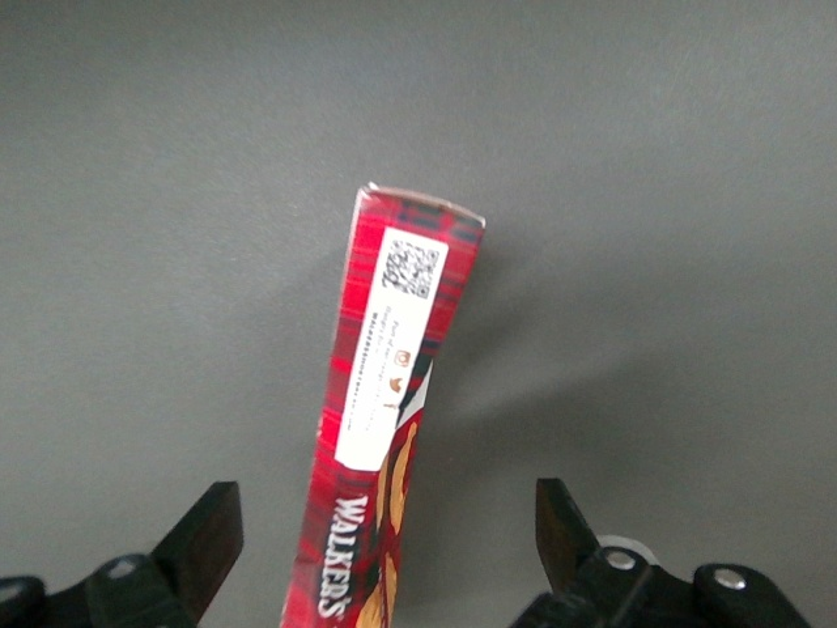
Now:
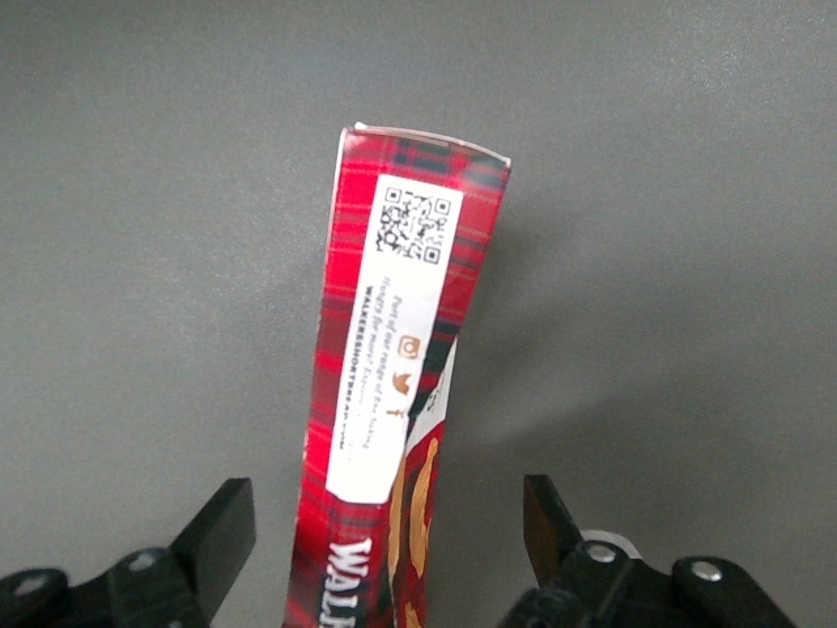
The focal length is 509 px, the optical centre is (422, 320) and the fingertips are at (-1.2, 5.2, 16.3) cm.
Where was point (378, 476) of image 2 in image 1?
[374, 451]
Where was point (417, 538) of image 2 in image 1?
[396, 502]
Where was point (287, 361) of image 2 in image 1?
[292, 351]
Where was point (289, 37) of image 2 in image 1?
[307, 72]
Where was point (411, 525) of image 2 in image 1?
[392, 491]
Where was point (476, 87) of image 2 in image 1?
[466, 126]
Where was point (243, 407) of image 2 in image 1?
[252, 388]
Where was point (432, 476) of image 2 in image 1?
[410, 454]
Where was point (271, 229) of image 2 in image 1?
[283, 238]
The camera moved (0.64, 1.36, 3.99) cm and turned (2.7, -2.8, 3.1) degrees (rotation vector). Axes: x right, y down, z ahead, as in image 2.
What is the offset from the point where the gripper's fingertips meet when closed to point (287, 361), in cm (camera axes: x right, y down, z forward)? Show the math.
In image 1: (292, 351)
Lens distortion: small
Without the rotation = (292, 351) rotated by (-2.7, 2.8, -3.1) degrees = (320, 381)
Shift in x = 320 − 287 = 33 px
Pixels from centre = 320 − 422 = -102 px
Depth = (focal length × move right − pixels from centre × move ahead) ÷ shift = (509 × 0.64 − (-102) × 3.99) ÷ 33 = (325.76 − (-406.98)) ÷ 33 = 732.74 ÷ 33 = 22.2 cm
Right of the camera = (x − centre x) × depth ÷ focal length = (287 − 422) × 22.2 ÷ 509 = -5.9 cm
Down from the camera = (y − centre y) × depth ÷ focal length = (361 − 320) × 22.2 ÷ 509 = 1.8 cm
Offset = (right, down, depth) − fingertips = (-5.9, 1.8, 22.2) − (-1.2, 5.2, 16.3) = (-4.7, -3.4, 5.9) cm
Between the fingers? no
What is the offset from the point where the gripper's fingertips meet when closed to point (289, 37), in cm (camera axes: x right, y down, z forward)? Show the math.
In image 1: (307, 72)
Lens distortion: small
Without the rotation = (307, 72) rotated by (-2.7, 2.8, -3.1) degrees = (323, 109)
Shift in y = 109 − 37 = 72 px
Pixels from centre = 109 − 320 = -211 px
Depth = (focal length × move down − pixels from centre × move ahead) ÷ shift = (509 × 1.36 − (-211) × 3.99) ÷ 72 = (692.24 − (-841.89)) ÷ 72 = 1534.13 ÷ 72 = 21.3 cm
Right of the camera = (x − centre x) × depth ÷ focal length = (289 − 422) × 21.3 ÷ 509 = -5.6 cm
Down from the camera = (y − centre y) × depth ÷ focal length = (37 − 320) × 21.3 ÷ 509 = -11.8 cm
Offset = (right, down, depth) − fingertips = (-5.6, -11.8, 21.3) − (-1.2, 5.2, 16.3) = (-4.4, -17.0, 5.0) cm
Between the fingers? no
